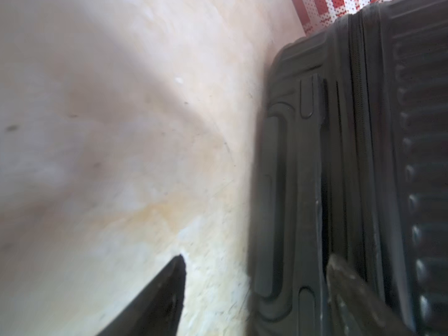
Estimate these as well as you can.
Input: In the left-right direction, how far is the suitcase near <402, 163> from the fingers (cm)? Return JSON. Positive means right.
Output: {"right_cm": 11}
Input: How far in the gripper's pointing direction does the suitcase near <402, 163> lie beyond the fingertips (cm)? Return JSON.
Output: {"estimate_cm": 7}
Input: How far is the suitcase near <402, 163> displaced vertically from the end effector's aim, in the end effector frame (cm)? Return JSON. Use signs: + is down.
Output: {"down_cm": -1}
